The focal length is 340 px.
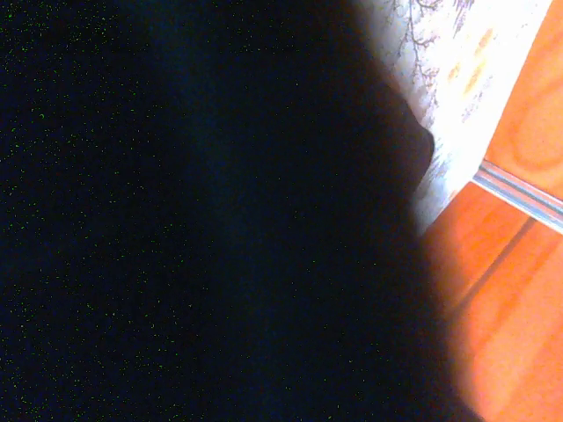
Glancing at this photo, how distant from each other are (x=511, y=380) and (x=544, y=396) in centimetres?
4.2

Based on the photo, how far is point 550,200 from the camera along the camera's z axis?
0.580 m

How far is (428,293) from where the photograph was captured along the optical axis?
1.953 ft

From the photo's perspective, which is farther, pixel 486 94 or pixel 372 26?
pixel 486 94

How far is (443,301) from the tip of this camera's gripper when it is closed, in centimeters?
57.6

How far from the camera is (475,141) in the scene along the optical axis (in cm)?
45.1

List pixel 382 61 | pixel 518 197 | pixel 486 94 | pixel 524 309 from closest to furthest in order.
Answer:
pixel 382 61, pixel 486 94, pixel 524 309, pixel 518 197

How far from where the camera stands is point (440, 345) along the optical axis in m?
0.562

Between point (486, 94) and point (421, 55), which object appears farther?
point (486, 94)

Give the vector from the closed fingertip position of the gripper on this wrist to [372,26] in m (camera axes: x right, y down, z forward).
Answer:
(0.038, -0.114, 0.054)

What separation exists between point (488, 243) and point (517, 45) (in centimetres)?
38.0

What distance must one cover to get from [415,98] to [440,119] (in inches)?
3.00

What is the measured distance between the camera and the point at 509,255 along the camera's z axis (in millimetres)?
587

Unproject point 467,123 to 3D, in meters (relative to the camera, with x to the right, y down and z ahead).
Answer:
(0.199, -0.093, 0.366)

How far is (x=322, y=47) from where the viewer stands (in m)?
0.134

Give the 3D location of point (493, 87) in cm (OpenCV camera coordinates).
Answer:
(21.8, -12.7, 35.0)

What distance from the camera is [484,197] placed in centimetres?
63.4

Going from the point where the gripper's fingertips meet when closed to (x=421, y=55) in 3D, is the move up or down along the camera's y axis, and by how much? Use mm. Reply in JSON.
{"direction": "up", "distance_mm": 123}

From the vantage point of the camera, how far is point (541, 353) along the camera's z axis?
0.524 metres

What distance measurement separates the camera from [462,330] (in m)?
0.564

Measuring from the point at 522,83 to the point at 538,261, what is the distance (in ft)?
0.993

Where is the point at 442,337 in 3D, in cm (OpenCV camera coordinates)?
(26.7, 21.1, 56.5)

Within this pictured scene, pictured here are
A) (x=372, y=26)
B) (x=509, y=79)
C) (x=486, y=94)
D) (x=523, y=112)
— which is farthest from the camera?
(x=523, y=112)

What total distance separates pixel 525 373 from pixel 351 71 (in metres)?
0.588

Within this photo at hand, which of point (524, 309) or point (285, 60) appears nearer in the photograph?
point (285, 60)

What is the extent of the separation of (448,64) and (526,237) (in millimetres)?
495
